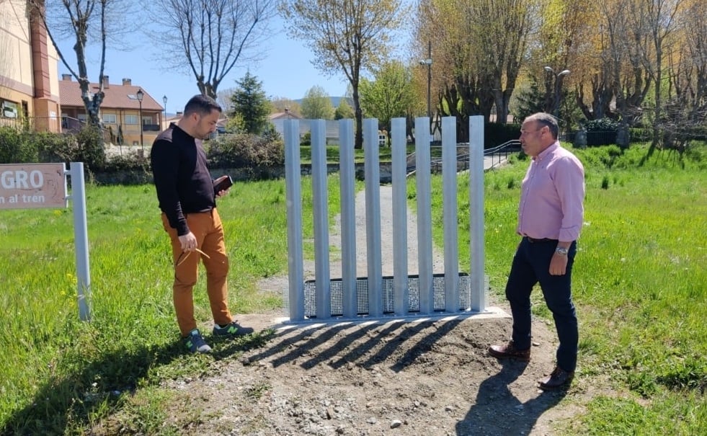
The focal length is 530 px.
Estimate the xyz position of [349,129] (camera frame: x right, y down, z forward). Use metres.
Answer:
(-0.04, -0.79, 4.70)

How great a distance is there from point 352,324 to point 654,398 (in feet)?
7.82

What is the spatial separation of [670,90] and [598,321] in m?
33.8

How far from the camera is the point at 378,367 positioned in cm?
396

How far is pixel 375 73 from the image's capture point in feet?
125

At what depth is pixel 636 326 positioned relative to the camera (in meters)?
4.64

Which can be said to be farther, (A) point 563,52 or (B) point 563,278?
(A) point 563,52

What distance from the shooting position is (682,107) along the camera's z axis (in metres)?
26.9

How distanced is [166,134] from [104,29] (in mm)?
28604

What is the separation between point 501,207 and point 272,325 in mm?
8883

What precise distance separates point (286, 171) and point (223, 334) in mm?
1517

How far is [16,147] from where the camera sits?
74.4 feet

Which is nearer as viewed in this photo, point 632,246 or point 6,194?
point 6,194

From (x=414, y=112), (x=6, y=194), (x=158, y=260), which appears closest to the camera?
(x=6, y=194)

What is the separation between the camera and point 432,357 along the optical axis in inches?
161

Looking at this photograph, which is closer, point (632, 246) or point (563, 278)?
point (563, 278)

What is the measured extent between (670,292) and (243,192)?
16221 millimetres

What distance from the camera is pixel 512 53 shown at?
30.8m

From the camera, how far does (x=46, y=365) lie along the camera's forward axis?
3729mm

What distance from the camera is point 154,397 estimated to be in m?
3.36

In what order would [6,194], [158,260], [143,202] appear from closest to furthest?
[6,194], [158,260], [143,202]

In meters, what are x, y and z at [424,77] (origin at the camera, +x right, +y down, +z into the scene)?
(5.43, -10.80, 40.38)

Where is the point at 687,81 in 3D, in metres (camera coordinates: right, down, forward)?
(18.11, -7.39, 28.52)
